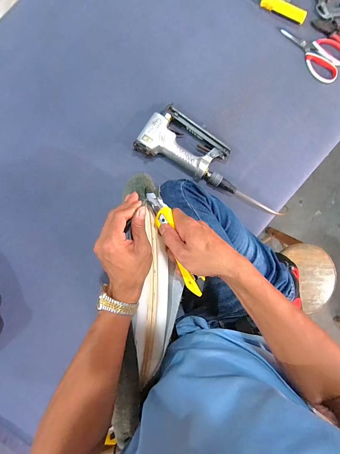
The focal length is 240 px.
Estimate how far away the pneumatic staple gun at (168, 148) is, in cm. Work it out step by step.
Endpoints: (140, 132), (236, 189)
Actual size ≈ 26.0 cm
Apparent size = √((236 − 140)² + (189 − 132)²) = 112 px
Depth = focal length × actual size / apparent size = 240 × 26.0 / 112 = 55.7 cm
